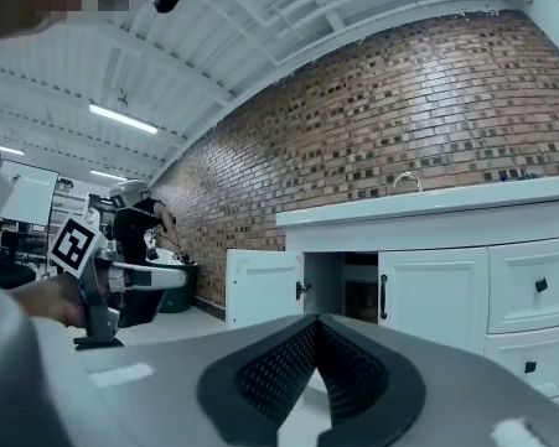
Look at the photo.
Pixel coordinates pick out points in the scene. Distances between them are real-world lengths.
[INFO] the point at (197, 216) distance from the point at (350, 65): 2.37 m
[INFO] the point at (254, 144) range from camera: 1.81 m
[INFO] camera-to-point at (350, 65) distance: 1.16 m
[INFO] the point at (196, 68) to the point at (317, 50) straight line: 1.74 m
[INFO] Distance (the point at (254, 144), the point at (480, 147)): 1.79 m
[INFO] the point at (480, 147) distance from lens: 0.55 m
